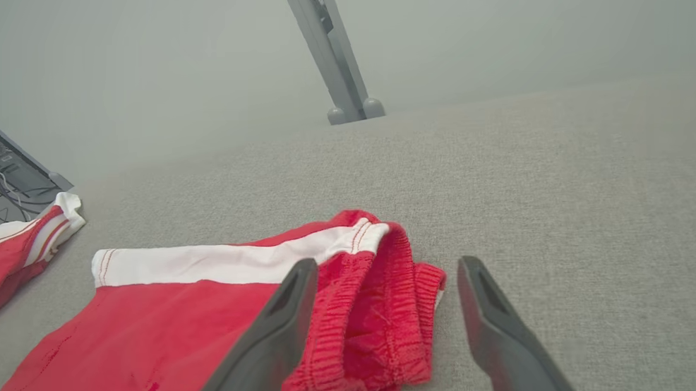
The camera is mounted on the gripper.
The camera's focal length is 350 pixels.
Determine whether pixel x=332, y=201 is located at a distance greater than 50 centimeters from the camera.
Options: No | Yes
No
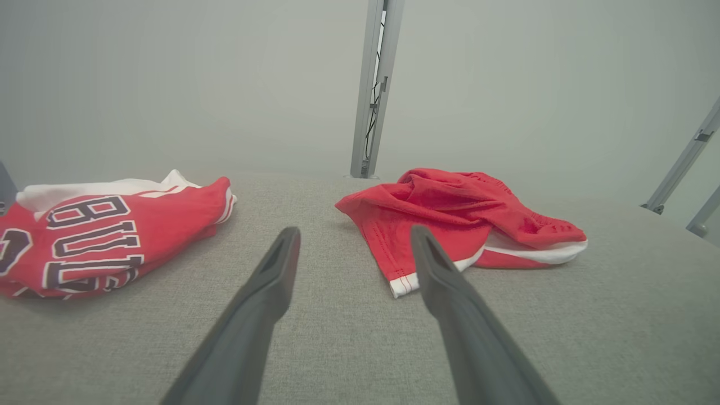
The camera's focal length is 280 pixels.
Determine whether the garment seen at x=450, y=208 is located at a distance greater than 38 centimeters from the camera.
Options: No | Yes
No
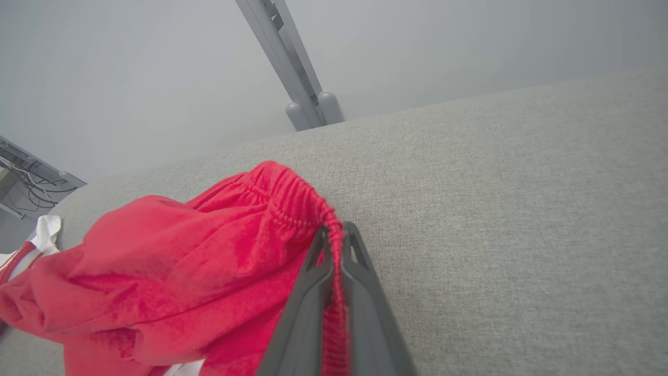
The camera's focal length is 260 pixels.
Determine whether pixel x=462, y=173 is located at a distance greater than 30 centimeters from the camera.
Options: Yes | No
No
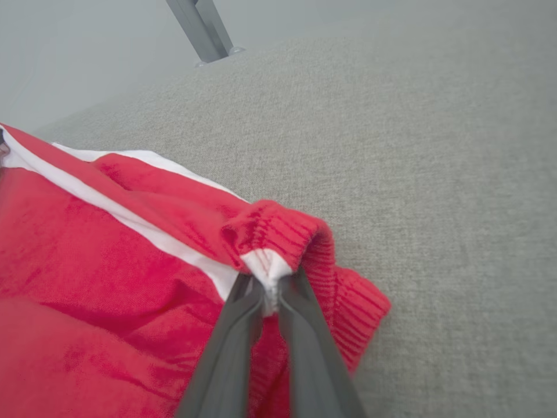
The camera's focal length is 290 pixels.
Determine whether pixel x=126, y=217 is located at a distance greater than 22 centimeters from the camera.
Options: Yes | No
No
